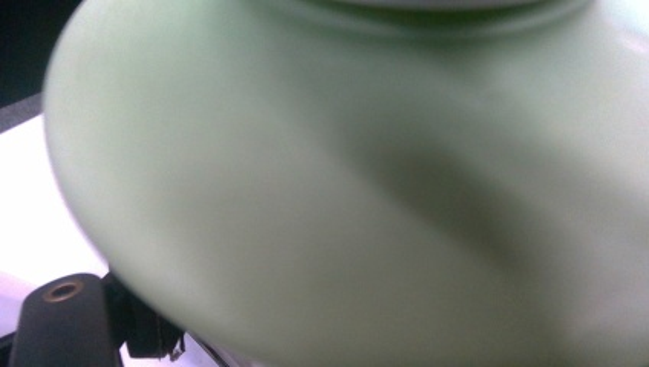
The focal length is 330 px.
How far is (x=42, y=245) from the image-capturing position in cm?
27.5

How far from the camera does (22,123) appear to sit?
0.349 m

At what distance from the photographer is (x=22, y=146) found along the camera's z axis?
32.9 cm

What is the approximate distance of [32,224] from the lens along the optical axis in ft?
0.936

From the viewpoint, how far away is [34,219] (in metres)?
0.288

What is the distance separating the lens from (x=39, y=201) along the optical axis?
0.976 feet

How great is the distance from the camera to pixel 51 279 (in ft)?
0.856

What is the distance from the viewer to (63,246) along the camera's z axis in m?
0.276

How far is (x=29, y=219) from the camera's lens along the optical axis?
28.7 cm
